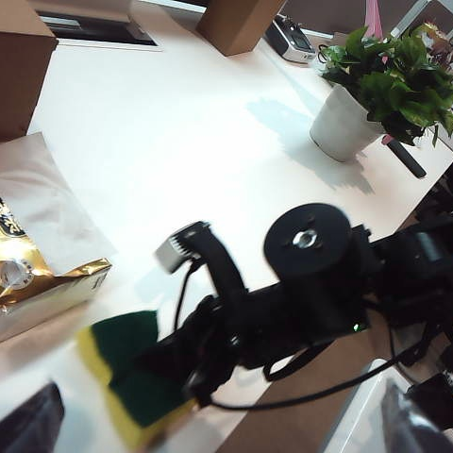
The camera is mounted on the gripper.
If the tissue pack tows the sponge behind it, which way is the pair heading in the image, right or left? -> Left
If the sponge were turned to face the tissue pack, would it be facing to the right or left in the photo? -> Left
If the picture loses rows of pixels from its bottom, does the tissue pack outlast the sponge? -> Yes
